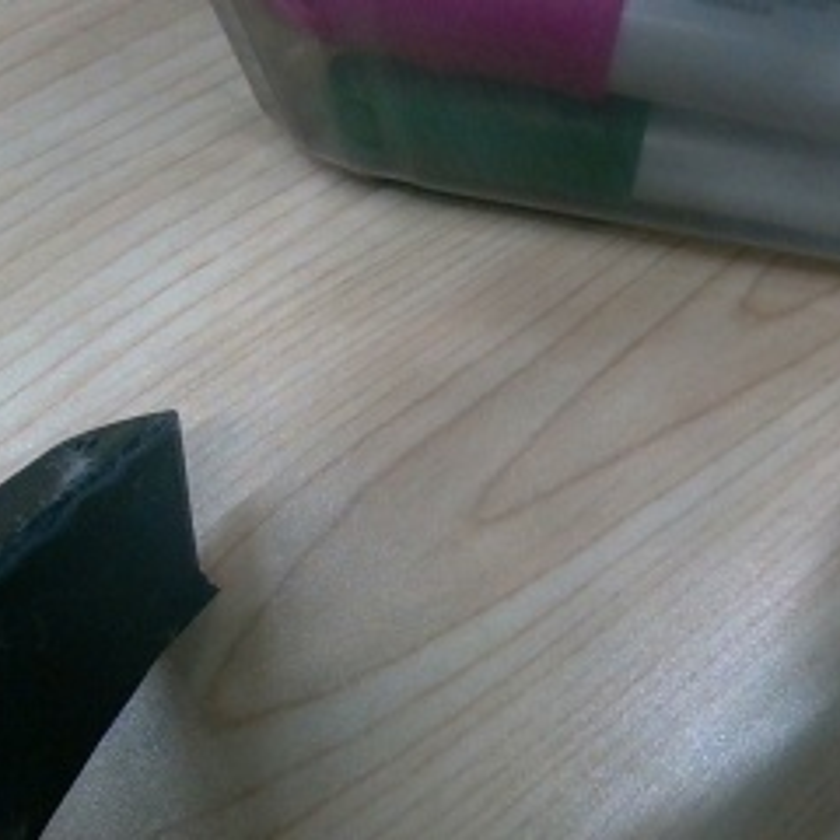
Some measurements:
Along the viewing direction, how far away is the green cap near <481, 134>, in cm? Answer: 10.5
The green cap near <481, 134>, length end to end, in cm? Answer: 4.2
